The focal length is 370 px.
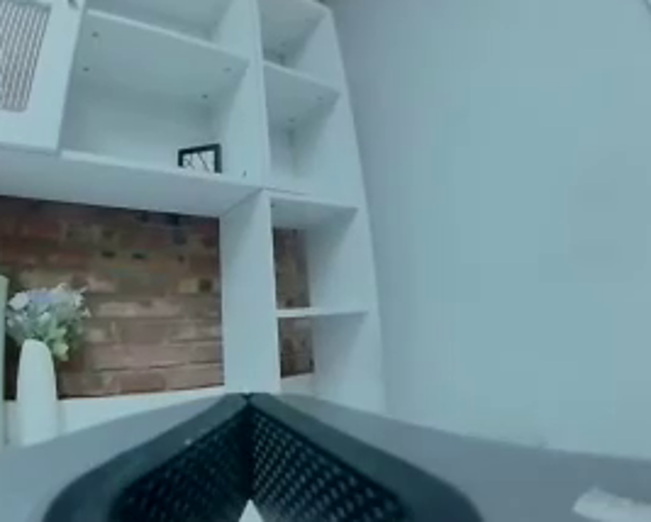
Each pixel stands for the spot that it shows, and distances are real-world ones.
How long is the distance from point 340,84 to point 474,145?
0.419 metres

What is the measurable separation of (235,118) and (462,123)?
0.668m

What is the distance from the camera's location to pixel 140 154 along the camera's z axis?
0.780 metres

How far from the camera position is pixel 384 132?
1.269 metres

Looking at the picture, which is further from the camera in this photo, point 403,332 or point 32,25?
point 403,332

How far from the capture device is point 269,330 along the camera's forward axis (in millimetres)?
703

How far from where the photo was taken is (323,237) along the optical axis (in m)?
1.004

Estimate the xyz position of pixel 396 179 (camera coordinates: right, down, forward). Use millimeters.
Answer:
(241, -269, 1233)

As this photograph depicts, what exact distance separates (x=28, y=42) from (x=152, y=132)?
39.1 centimetres

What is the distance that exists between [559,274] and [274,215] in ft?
2.334

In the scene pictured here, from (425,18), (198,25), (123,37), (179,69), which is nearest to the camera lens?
(123,37)

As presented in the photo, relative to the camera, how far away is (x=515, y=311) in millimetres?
951

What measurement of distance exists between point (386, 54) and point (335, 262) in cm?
82.4

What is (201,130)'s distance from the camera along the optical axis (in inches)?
35.47

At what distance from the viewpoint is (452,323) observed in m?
1.082

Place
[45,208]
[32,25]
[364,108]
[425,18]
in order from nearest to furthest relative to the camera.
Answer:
[32,25] < [45,208] < [425,18] < [364,108]

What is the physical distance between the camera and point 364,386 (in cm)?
89.4

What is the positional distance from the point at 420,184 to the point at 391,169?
0.423ft

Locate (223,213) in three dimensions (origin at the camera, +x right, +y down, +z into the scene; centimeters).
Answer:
(-24.9, -11.6, 87.3)

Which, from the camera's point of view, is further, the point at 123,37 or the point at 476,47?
the point at 476,47

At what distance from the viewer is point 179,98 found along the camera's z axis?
2.816 ft

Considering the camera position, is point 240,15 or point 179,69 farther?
point 240,15

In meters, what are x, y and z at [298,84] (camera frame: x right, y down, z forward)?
(-0.056, -0.456, 0.888)
